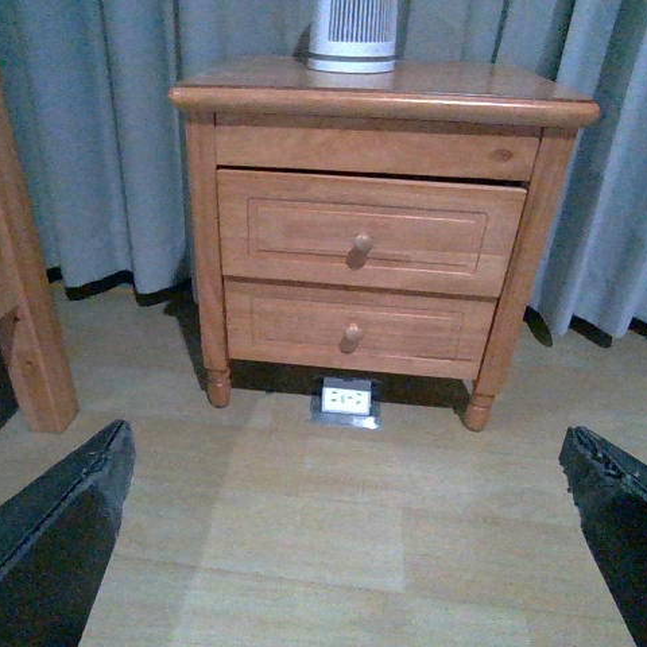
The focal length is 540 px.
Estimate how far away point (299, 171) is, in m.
0.66
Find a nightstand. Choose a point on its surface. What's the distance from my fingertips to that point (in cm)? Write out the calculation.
Where the fingertips would meet: pixel (344, 444), depth ≈ 10.2 cm
Nightstand: pixel (374, 209), depth ≈ 65.7 cm
Forward = object depth - fingertip depth = 65.7 - 10.2 = 55.5 cm
Right of the fingertips ≈ 8.5 cm
Down from the fingertips ≈ -17.0 cm
Distance = sqrt(forward^2 + right^2 + down^2) = sqrt(55.5^2 + 8.5^2 + (-17.0)^2) = 58.7 cm
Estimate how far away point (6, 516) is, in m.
0.07
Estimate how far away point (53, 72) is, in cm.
87.5
